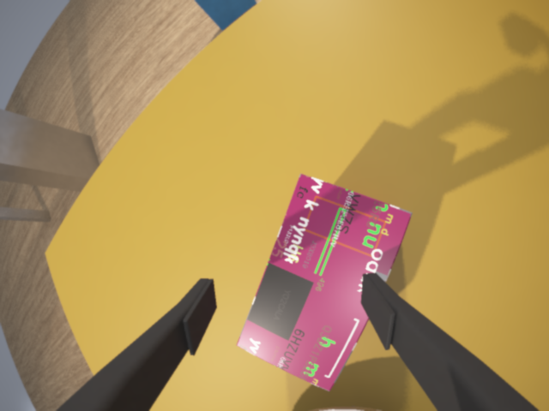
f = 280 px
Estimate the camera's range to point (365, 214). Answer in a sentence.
The depth of point (365, 214) is 5.6 in.
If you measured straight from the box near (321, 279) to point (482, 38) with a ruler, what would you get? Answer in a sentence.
Between the box near (321, 279) and point (482, 38), the distance is 11.2 in.
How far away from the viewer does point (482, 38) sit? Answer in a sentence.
Along the camera's viewing axis, point (482, 38) is 7.7 in out.
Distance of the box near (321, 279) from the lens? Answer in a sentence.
The image puts the box near (321, 279) at a depth of 5.8 in.
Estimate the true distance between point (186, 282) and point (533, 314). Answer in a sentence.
A string stretched from point (186, 282) to point (533, 314) would measure 13.9 in.
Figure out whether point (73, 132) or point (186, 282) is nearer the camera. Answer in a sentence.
In this photo, of point (186, 282) and point (73, 132), the one closer to the camera is point (186, 282).
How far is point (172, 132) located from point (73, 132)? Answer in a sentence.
The estimated distance from point (73, 132) to point (172, 132) is 66.0 in.
